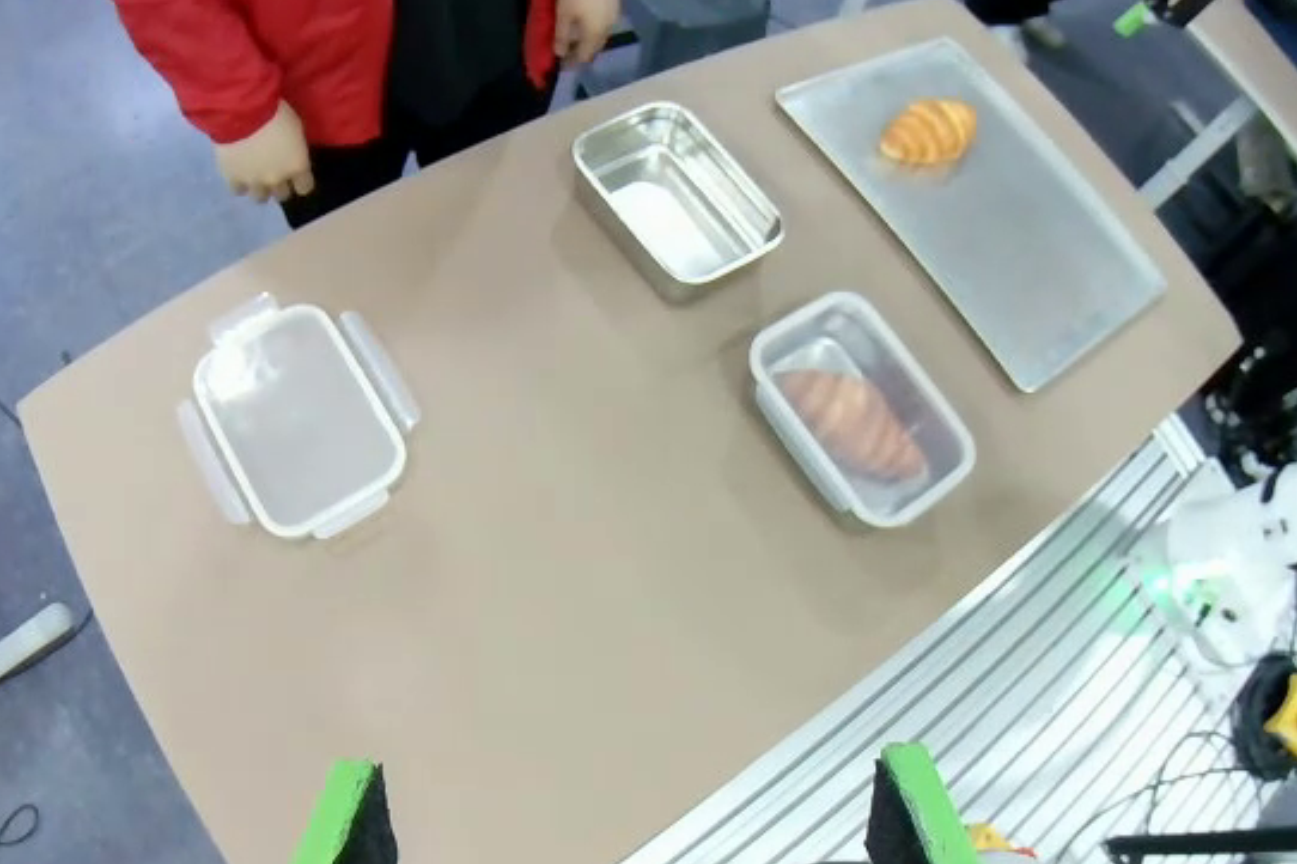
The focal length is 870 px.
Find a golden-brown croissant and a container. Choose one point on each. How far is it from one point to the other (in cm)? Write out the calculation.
Golden-brown croissant: pixel (841, 408), depth ~ 72.3 cm
Container: pixel (661, 185), depth ~ 78.0 cm
Gap across the image ~ 26.9 cm
Depth gap = 78.0 - 72.3 = 5.7 cm
Straight-line distance = sqrt(gap across the image**2 + depth gap**2) = sqrt(26.9**2 + 5.7**2) = 27.5 cm
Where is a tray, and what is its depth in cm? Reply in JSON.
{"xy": [1011, 233], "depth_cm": 83.8}
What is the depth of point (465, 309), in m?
0.713
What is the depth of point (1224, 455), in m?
1.931
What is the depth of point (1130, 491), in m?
0.936
